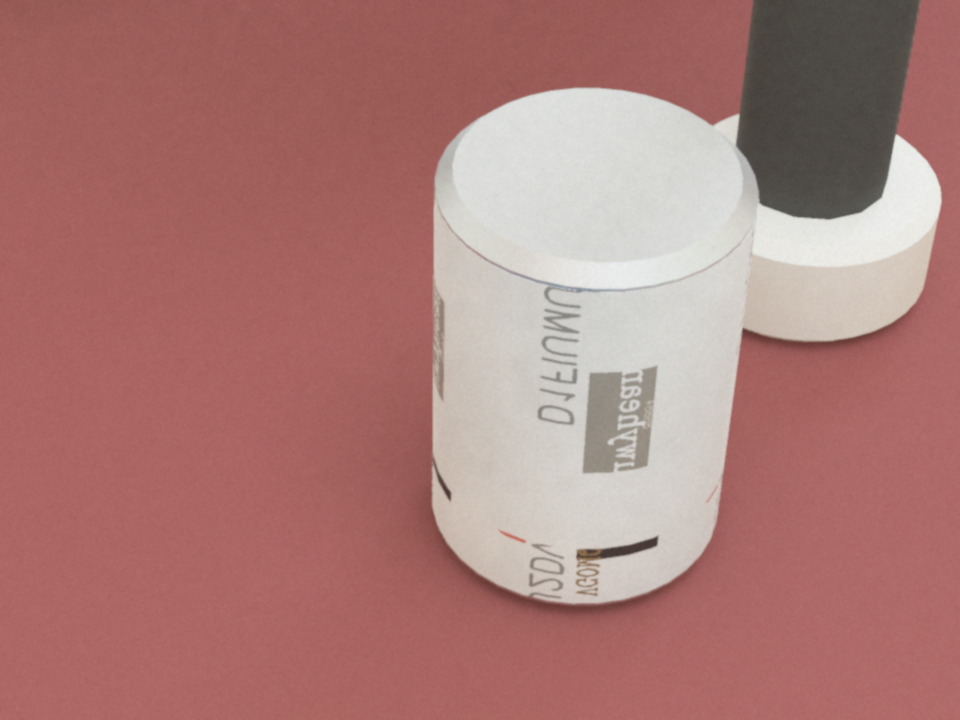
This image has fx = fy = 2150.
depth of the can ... 47.3 centimetres
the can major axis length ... 12.6 centimetres
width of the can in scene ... 7.2 centimetres
